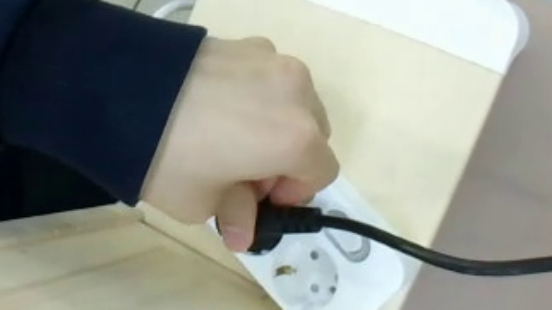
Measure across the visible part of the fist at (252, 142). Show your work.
Real size: about 7.8 cm
Endpoints: (214, 215), (296, 59)
Size in pixels = sqrt((296 - 214)^2 + (215 - 59)^2) = 176 px
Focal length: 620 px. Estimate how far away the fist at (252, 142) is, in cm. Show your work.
Distance = focal length * real size / size in pixels = 620 * 7.8 / 176 = 27.5 cm
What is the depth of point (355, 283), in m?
0.328
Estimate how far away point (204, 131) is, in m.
0.249
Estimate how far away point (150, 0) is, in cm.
158.1
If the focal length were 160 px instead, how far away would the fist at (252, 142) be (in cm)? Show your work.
Distance = focal length * real size / size in pixels = 160 * 7.8 / 176 = 7.1 cm
